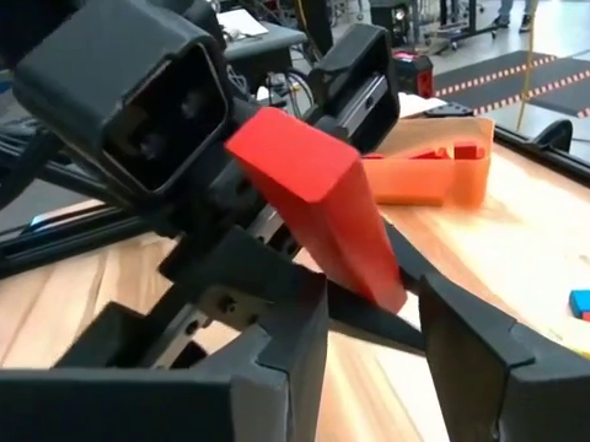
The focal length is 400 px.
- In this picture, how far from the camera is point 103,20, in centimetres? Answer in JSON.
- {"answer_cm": 11.7}
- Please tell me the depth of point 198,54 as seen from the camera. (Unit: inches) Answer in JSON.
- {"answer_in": 4.7}
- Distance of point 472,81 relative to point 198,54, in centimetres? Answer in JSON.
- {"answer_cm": 370.8}
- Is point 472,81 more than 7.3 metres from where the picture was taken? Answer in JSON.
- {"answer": false}
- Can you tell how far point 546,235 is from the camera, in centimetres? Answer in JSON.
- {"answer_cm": 39.5}
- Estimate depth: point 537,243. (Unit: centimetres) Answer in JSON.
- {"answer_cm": 38.8}
